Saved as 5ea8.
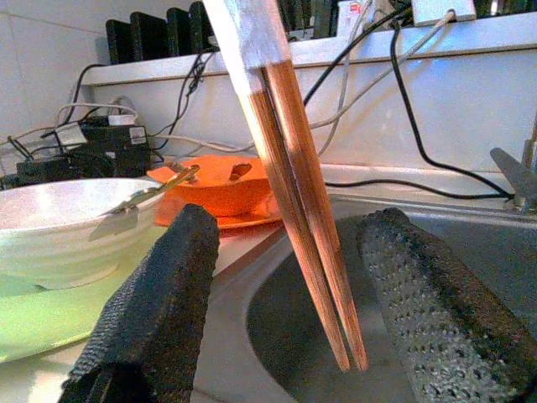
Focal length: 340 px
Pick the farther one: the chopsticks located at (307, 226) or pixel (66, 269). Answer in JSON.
{"answer": "pixel (66, 269)"}
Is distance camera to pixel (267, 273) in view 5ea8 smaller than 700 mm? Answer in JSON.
{"answer": true}
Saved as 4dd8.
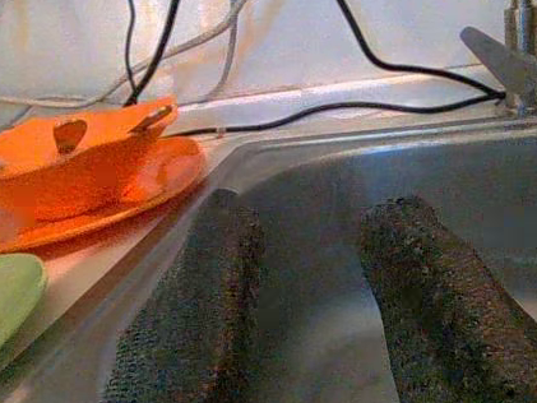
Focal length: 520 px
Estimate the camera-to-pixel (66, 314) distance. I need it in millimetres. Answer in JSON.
{"answer_mm": 257}
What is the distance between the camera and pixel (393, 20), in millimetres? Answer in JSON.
{"answer_mm": 477}
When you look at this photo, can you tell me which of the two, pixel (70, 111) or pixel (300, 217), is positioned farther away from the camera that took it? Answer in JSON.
{"answer": "pixel (70, 111)"}
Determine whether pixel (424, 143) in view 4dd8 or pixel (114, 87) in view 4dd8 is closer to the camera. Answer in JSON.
{"answer": "pixel (424, 143) in view 4dd8"}
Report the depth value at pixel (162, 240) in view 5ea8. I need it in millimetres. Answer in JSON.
{"answer_mm": 78}
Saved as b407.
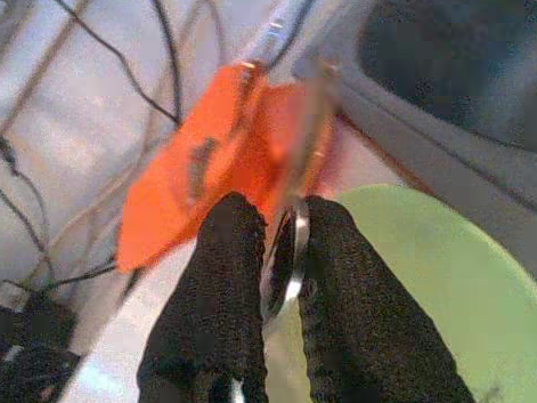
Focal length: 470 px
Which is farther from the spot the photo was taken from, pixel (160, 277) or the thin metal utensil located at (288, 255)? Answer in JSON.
{"answer": "pixel (160, 277)"}
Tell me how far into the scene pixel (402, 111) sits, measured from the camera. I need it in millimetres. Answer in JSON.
{"answer_mm": 266}
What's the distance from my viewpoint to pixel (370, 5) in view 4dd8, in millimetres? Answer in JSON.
{"answer_mm": 476}
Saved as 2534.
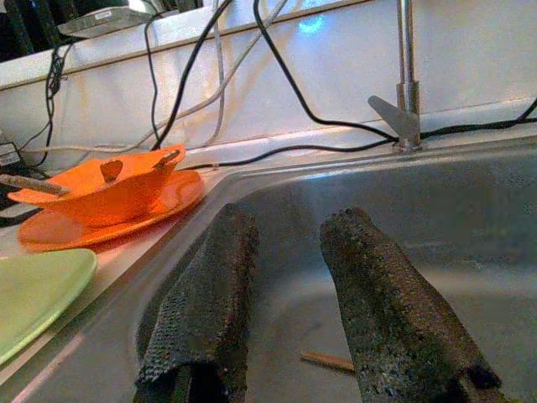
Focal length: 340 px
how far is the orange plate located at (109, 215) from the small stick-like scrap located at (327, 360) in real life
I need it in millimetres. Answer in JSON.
{"answer_mm": 285}
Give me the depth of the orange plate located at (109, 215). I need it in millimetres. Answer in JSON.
{"answer_mm": 362}
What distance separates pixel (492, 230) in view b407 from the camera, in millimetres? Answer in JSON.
{"answer_mm": 166}
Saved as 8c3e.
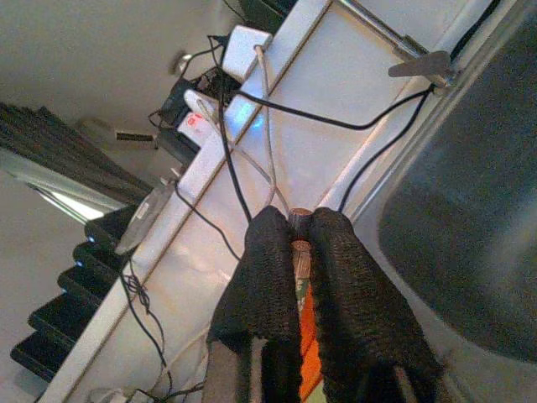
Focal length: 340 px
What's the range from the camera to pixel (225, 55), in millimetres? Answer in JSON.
{"answer_mm": 473}
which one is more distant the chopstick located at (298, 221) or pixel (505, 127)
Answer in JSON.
{"answer": "pixel (505, 127)"}
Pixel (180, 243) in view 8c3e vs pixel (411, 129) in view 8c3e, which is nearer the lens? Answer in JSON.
{"answer": "pixel (411, 129) in view 8c3e"}
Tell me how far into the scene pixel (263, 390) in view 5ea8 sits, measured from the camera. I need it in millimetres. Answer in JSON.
{"answer_mm": 170}
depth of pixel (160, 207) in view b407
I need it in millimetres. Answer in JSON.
{"answer_mm": 401}
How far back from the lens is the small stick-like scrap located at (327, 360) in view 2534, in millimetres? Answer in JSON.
{"answer_mm": 368}
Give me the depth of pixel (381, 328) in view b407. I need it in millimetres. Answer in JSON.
{"answer_mm": 66}
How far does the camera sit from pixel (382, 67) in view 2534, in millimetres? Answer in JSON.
{"answer_mm": 464}
